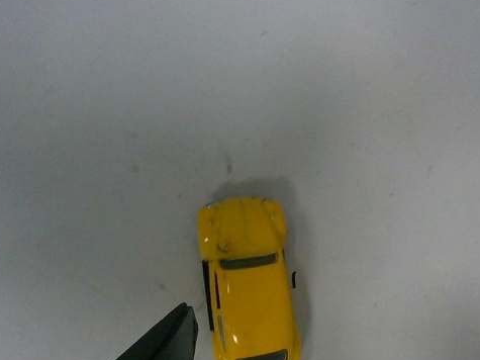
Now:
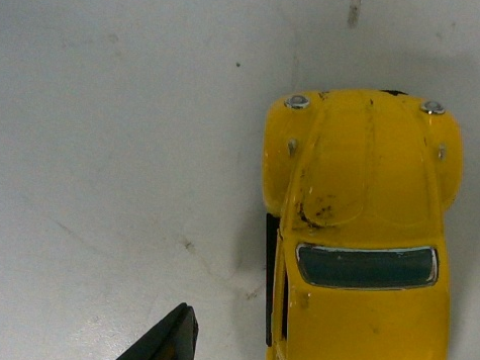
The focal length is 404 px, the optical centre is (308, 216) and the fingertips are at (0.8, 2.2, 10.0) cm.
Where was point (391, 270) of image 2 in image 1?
[260, 261]
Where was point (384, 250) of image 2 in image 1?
[256, 256]
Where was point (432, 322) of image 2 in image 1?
[279, 277]
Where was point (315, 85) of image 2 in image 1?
[217, 199]
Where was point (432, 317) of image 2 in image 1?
[279, 275]
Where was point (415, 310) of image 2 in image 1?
[272, 274]
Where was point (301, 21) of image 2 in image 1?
[207, 174]
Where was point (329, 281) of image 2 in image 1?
[234, 268]
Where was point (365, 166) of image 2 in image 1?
[242, 224]
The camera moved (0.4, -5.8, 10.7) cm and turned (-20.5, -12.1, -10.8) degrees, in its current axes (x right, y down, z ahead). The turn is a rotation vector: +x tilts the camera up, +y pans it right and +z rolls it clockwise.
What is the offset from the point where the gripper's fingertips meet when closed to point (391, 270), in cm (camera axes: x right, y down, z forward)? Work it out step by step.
In image 1: (260, 261)
Lens distortion: small
With the camera's turn undone = (260, 261) rotated by (20.5, 12.1, 10.8) degrees = (352, 113)
Disparity in y = 113 - 270 = -157 px
Pixels from centre = 113 - 216 = -103 px
Depth = (focal length · move down - pixels from centre · move ahead) / disparity = (404 · (-5.8) - (-103) · 10.7) / (-157) = (-2343.2 - (-1102.1)) / (-157) = -1241.1 / (-157) = 7.9 cm
Right of the camera = (x - centre x) · depth / focal length = (391 - 308) · 7.9 / 404 = 1.6 cm
Down from the camera = (y - centre y) · depth / focal length = (270 - 216) · 7.9 / 404 = 1.1 cm
Offset = (right, down, depth) - fingertips = (1.6, 1.1, 7.9) - (0.8, 2.2, 10.0) = (0.8, -1.1, -2.1) cm
If I closed now, would that point be between the fingertips? no
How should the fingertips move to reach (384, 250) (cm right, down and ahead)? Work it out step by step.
In image 1: (256, 256)
Lens distortion: small
With the camera's turn undone = (256, 256) rotated by (20.5, 12.1, 10.8) degrees = (349, 107)
Disparity in y = 107 - 250 = -143 px
Pixels from centre = 107 - 216 = -109 px
Depth = (focal length · move down - pixels from centre · move ahead) / disparity = (404 · (-5.8) - (-109) · 10.7) / (-143) = (-2343.2 - (-1166.3)) / (-143) = -1176.9 / (-143) = 8.2 cm
Right of the camera = (x - centre x) · depth / focal length = (384 - 308) · 8.2 / 404 = 1.5 cm
Down from the camera = (y - centre y) · depth / focal length = (250 - 216) · 8.2 / 404 = 0.7 cm
Offset = (right, down, depth) - fingertips = (1.5, 0.7, 8.2) - (0.8, 2.2, 10.0) = (0.7, -1.5, -1.8) cm
If I closed now, would that point be between the fingertips? no
